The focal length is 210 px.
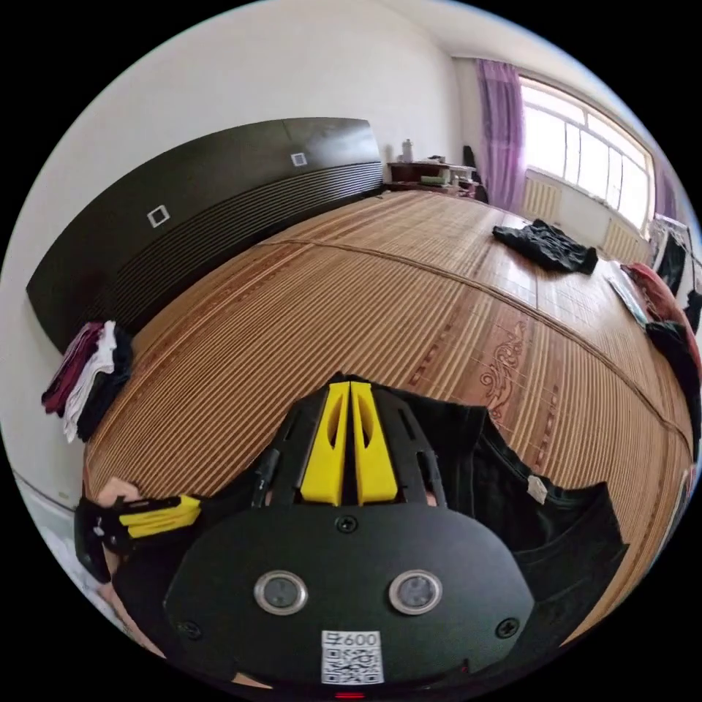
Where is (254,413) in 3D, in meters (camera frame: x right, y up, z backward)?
(-0.212, -0.119, -0.438)

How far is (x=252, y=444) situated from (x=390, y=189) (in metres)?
2.818

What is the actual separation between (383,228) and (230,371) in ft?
3.298

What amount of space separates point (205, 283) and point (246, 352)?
31.42 inches

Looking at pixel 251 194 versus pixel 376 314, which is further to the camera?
pixel 251 194

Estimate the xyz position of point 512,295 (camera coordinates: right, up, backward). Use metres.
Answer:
(0.561, 0.222, -0.543)

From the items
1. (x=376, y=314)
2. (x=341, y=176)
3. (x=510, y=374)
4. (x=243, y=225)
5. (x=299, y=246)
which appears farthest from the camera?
(x=341, y=176)

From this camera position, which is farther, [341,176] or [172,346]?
[341,176]

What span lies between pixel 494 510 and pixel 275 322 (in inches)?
28.00

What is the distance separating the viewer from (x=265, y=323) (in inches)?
24.05

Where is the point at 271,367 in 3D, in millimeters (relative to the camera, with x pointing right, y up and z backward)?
(-192, -15, -509)

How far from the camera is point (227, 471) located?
14.44 inches

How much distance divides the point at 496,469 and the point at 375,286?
0.589 m

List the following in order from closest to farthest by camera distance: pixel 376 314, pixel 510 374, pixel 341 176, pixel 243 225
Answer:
pixel 510 374 → pixel 376 314 → pixel 243 225 → pixel 341 176

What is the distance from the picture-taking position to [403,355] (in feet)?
1.538

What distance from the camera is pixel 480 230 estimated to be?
898 mm

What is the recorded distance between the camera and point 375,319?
21.63 inches

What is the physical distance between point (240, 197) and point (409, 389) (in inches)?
63.19

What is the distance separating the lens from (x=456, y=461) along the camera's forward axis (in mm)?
310

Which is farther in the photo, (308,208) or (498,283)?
(308,208)

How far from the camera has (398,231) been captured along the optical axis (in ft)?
2.999

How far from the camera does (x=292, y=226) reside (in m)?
1.365

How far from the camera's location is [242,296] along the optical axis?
28.97 inches
